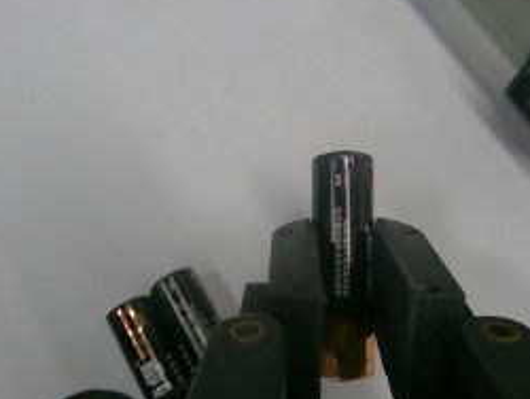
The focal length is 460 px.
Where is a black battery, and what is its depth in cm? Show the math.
Position in the image: (181, 300)
Endpoints: (167, 329), (213, 307)
Apparent size = sqrt((213 - 167)^2 + (329 - 307)^2) = 51 px
Real size ≈ 1.3 cm
Depth = focal length * real size / apparent size = 460 * 1.3 / 51 = 11.7 cm
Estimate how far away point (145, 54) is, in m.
0.162
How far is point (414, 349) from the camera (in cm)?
7.5
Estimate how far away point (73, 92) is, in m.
0.161
